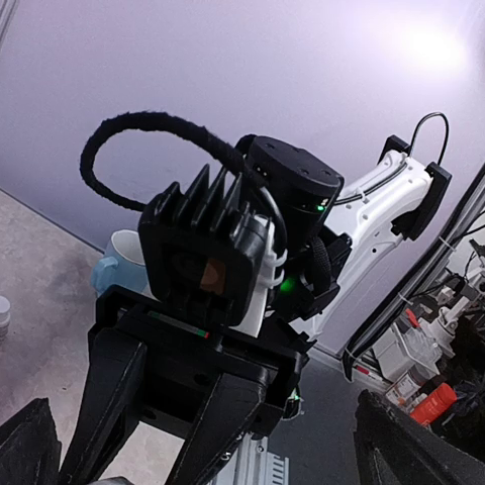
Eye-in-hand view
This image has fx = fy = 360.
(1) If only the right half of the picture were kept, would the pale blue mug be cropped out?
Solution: Yes.
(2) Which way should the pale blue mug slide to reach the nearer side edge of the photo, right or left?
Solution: Left.
